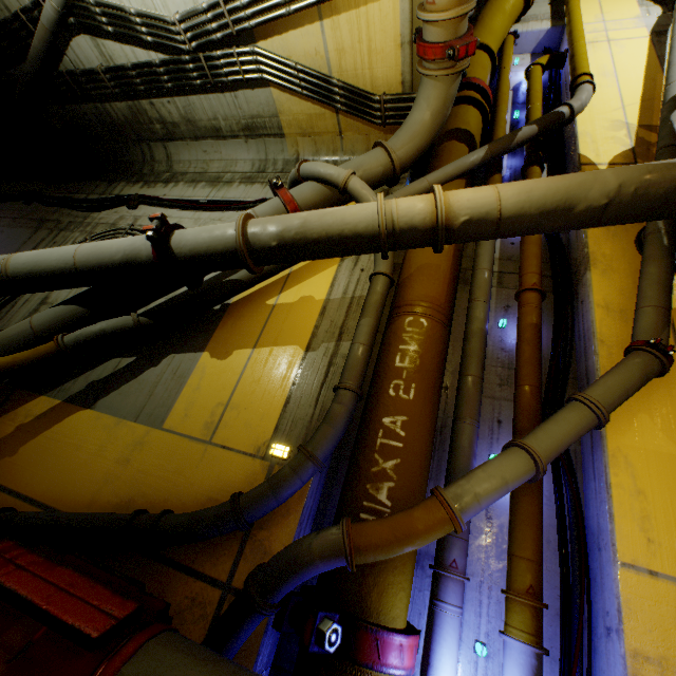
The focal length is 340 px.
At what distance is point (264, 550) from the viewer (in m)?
2.96

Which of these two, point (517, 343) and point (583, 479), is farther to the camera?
point (517, 343)

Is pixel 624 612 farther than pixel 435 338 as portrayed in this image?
No

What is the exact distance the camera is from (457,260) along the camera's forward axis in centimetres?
423

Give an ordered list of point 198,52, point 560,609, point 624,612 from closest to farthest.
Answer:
point 624,612 < point 560,609 < point 198,52

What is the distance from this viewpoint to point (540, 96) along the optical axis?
20.0 feet

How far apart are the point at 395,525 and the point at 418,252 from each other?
3047mm

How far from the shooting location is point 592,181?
2.93 m

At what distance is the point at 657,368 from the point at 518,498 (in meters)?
1.58

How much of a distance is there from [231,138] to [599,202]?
19.9 ft

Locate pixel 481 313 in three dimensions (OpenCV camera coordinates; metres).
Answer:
(1.64, -0.29, 3.88)

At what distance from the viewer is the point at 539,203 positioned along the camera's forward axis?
2.99 meters

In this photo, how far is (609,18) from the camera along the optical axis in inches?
277

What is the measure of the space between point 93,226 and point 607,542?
8.56 m

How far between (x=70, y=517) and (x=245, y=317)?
8.74 feet

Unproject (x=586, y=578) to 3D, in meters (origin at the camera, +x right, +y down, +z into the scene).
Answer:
(2.04, 1.97, 2.78)

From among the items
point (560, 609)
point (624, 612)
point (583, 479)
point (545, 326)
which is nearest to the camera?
point (624, 612)

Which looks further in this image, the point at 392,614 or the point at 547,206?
the point at 547,206

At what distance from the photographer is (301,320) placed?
426cm

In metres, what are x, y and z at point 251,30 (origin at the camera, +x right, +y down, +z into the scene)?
(-1.22, -4.37, 4.80)

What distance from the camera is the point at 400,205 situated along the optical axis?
3217mm

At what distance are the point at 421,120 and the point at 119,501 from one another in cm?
575

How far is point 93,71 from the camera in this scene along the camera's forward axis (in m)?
5.89
